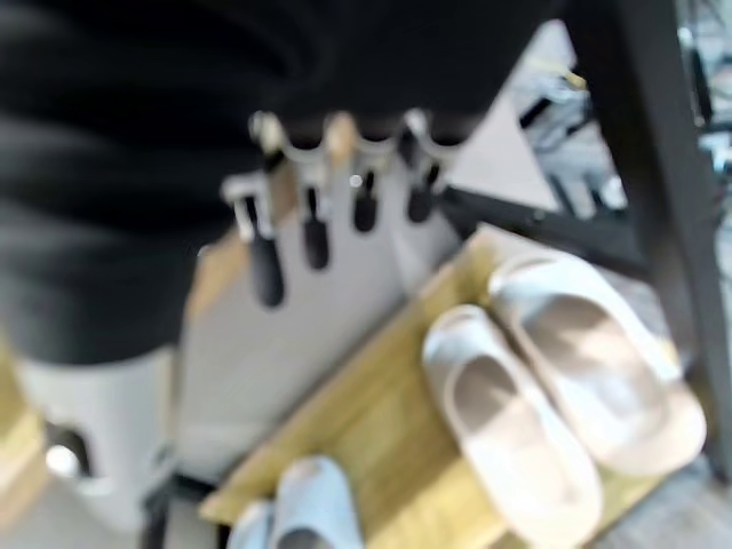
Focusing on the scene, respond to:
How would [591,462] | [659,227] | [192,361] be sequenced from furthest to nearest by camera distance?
[192,361] > [591,462] > [659,227]

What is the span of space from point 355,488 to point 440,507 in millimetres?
116

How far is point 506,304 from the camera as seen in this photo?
401mm

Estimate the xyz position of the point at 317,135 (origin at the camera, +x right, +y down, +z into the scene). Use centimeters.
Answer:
(-1.0, -4.8, 11.0)

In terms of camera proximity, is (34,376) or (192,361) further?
(192,361)

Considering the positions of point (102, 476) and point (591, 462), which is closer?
point (102, 476)

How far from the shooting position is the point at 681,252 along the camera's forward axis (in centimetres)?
17.4

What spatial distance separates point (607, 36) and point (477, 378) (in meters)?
0.322

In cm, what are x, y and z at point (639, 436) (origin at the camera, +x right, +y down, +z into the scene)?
(23.2, 11.5, 28.9)

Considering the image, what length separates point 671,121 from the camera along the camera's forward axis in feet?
0.442

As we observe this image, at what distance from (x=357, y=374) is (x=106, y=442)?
0.427m

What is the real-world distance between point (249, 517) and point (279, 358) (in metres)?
0.229

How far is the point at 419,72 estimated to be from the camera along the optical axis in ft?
0.250

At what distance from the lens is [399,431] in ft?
1.535

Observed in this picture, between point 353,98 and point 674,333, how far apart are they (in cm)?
27.0

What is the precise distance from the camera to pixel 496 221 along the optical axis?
0.354 meters

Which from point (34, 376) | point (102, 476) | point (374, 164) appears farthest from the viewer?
point (374, 164)

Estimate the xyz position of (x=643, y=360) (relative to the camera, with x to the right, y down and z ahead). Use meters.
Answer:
(0.248, 0.058, 0.306)

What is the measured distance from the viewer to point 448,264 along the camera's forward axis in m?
0.481

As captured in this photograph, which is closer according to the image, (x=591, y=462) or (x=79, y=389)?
(x=79, y=389)

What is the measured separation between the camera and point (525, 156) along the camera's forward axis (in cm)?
51.1

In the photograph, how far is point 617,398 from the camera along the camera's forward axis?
314 mm

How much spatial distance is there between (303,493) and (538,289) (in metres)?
0.366
